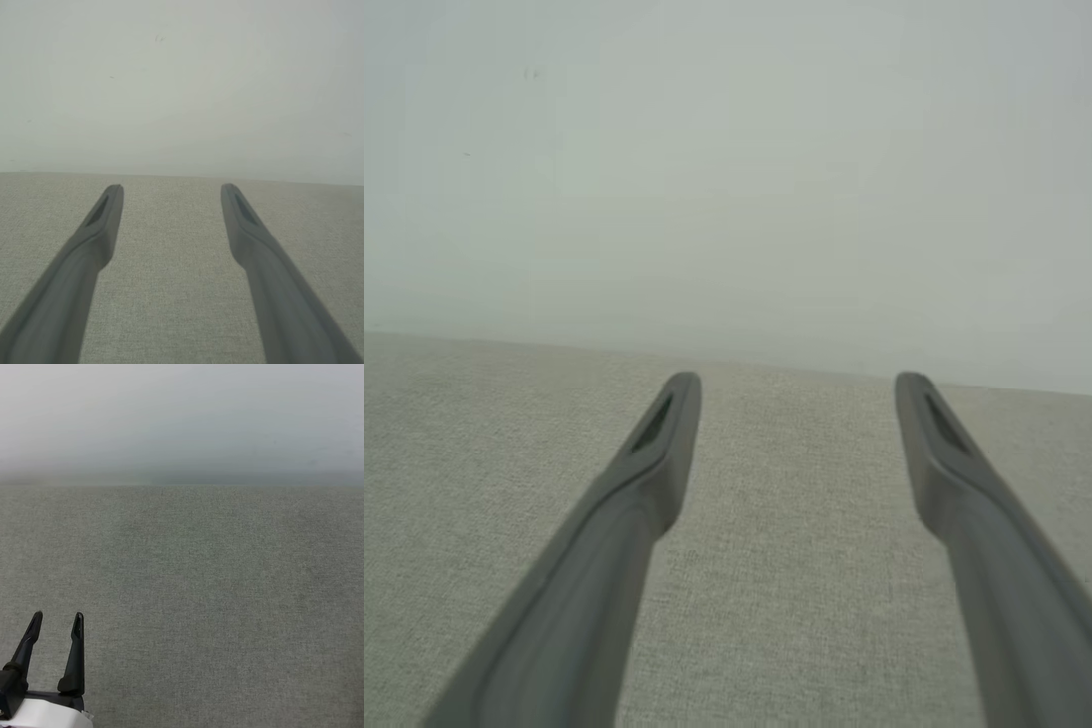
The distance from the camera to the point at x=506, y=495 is 32.0cm.
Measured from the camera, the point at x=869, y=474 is 32.2cm away.
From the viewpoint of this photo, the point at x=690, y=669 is 21.9cm away.
